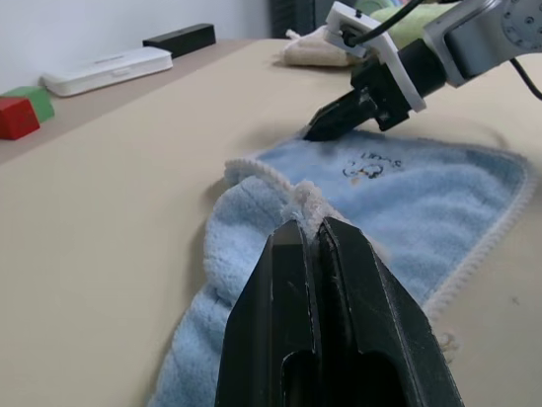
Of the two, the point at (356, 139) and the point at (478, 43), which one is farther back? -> the point at (356, 139)
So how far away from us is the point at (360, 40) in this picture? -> 30.4 centimetres
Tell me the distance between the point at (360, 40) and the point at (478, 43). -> 9.2 centimetres
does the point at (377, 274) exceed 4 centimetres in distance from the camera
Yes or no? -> yes
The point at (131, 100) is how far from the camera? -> 55.5 centimetres
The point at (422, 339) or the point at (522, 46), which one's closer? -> the point at (422, 339)
